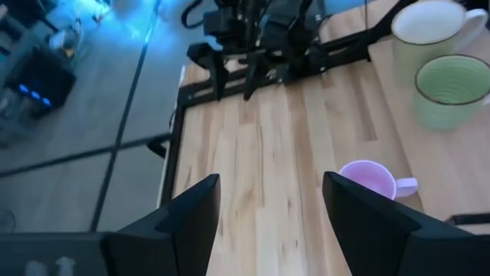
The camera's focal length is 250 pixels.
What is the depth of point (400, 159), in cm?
46.1
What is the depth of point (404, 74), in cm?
45.9
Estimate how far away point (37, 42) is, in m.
2.709
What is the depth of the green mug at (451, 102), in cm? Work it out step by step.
Real span ~ 11.1 cm
Edges: (451, 55), (451, 129)
Span in pixels = 129 - 55 = 74 px
Depth = focal length * real span / span in pixels = 250 * 11.1 / 74 = 37.5 cm
